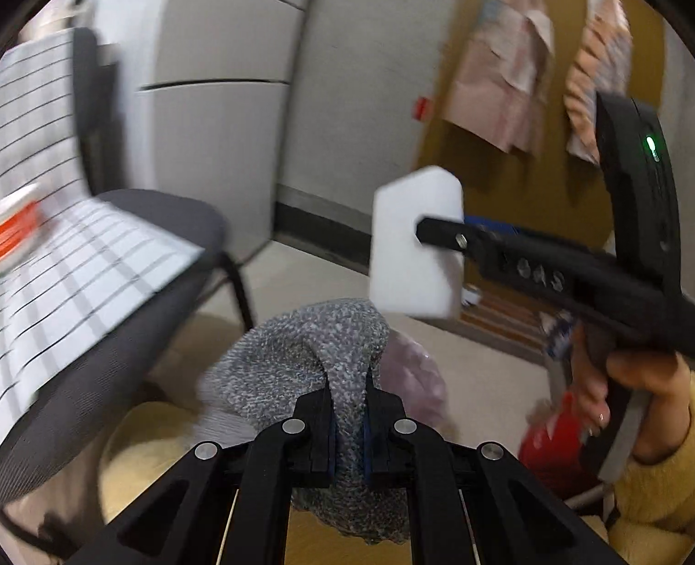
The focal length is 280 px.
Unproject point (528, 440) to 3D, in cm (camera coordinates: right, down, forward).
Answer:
(48.5, 41.0, 55.2)

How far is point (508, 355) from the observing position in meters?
0.843

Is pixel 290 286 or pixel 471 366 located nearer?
pixel 471 366

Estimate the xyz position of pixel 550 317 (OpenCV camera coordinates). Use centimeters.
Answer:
(82.8, 13.0, 93.3)

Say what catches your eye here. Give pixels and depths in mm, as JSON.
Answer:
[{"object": "grey knitted cloth", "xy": [316, 355], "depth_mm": 107}]

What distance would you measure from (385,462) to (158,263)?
0.699 feet

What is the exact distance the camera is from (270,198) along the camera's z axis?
3.070ft

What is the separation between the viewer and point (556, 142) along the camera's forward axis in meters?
0.569

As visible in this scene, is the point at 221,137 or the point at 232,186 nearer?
the point at 221,137

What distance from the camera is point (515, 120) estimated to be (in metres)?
0.527

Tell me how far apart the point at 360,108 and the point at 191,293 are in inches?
32.49

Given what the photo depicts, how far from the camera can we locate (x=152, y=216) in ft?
0.799

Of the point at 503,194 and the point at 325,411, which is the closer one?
the point at 325,411

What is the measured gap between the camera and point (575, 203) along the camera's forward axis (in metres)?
0.638

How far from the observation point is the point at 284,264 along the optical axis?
3.243 feet

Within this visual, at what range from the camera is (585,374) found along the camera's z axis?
0.348ft

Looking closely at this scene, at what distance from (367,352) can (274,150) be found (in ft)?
2.910

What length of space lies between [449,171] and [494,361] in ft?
2.007
